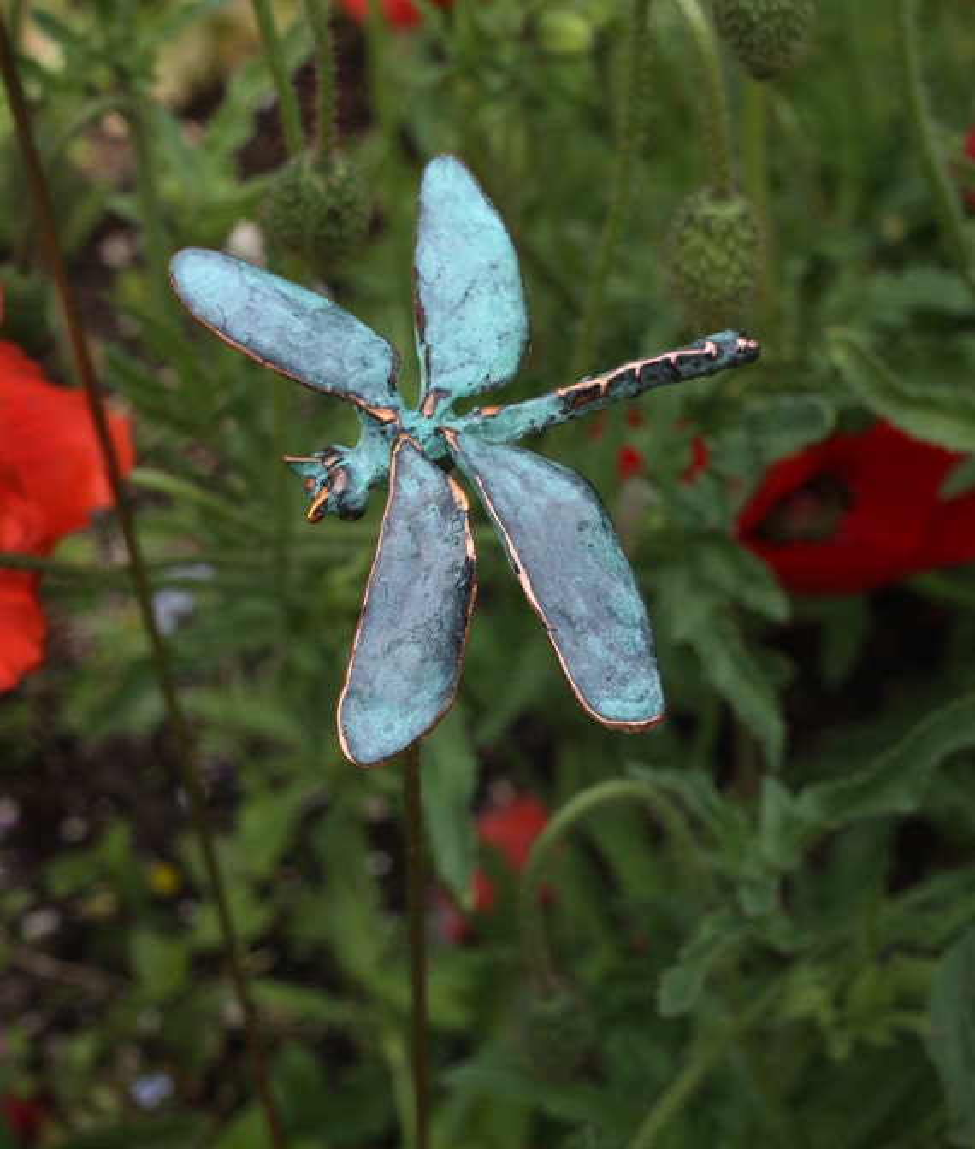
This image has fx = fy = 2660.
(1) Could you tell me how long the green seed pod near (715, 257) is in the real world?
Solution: 0.027 meters
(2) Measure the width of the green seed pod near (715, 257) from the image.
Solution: 0.018 meters
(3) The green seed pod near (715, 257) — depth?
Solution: 0.521 meters
